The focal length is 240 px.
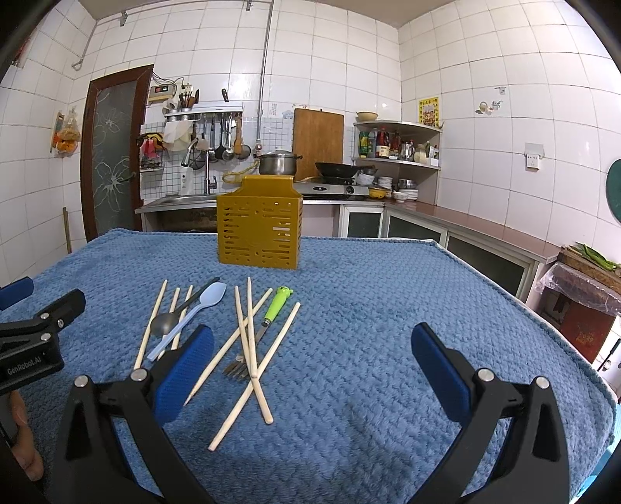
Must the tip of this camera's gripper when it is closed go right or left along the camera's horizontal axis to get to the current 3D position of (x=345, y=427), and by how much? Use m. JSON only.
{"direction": "right", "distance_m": 0.026}

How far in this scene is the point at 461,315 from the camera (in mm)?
302

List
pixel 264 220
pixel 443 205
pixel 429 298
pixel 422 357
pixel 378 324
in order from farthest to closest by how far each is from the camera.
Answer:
1. pixel 443 205
2. pixel 264 220
3. pixel 429 298
4. pixel 378 324
5. pixel 422 357

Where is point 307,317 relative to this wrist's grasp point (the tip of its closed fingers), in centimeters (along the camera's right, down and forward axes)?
(-0.5, 4.3, 16.6)

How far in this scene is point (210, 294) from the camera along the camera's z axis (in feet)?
1.028

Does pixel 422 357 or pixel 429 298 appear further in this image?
pixel 429 298

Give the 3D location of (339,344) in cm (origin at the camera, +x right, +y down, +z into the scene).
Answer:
(3.1, 9.8, 24.8)

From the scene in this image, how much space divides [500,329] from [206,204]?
4.152 ft

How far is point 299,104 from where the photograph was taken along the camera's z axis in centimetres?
163.1

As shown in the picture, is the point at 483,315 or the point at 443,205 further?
the point at 443,205

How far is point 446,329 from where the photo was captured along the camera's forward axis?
0.271m

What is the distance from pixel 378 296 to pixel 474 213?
4.962ft

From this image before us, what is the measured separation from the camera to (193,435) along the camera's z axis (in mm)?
124

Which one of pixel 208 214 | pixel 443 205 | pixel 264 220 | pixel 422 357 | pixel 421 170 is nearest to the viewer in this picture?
pixel 422 357

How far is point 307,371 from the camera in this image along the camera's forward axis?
0.686 ft

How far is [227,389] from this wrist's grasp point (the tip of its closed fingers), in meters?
0.119

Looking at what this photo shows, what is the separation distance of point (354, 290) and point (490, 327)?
22.5 centimetres

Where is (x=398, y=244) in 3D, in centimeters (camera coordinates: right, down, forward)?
(24.0, -2.9, 62.5)

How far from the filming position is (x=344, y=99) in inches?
67.86

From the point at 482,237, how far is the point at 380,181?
1209 millimetres

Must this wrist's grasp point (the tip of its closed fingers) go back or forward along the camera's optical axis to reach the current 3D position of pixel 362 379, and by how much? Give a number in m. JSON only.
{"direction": "forward", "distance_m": 0.071}

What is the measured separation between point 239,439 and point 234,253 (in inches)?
13.35

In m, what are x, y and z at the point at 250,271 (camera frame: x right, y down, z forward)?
(-0.106, 0.030, 0.407)

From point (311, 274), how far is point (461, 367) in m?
0.353

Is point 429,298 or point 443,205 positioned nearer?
point 429,298

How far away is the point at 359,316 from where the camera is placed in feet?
0.986

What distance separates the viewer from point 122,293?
0.948 feet
